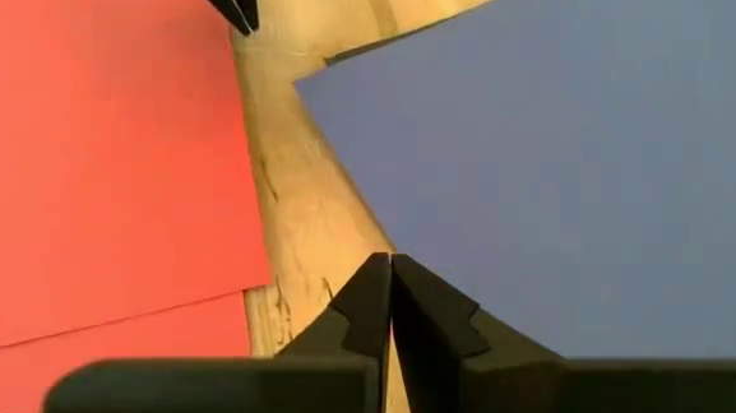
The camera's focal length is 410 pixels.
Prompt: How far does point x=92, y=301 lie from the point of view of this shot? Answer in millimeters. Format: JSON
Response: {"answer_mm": 180}

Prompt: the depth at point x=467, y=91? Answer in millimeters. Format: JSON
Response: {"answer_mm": 237}

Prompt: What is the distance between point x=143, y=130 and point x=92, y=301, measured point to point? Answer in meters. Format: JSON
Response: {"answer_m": 0.092}

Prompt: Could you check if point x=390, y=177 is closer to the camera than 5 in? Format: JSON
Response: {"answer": false}

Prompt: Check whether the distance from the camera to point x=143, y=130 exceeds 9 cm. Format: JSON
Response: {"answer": true}

